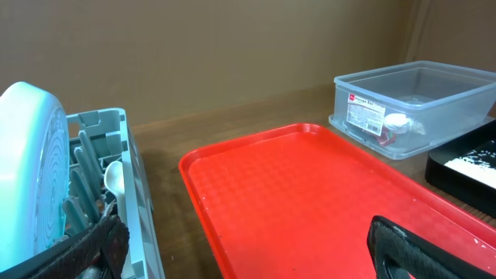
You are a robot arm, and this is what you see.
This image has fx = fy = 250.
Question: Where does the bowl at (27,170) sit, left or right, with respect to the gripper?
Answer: Left

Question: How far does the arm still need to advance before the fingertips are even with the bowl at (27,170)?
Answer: 5.0 cm

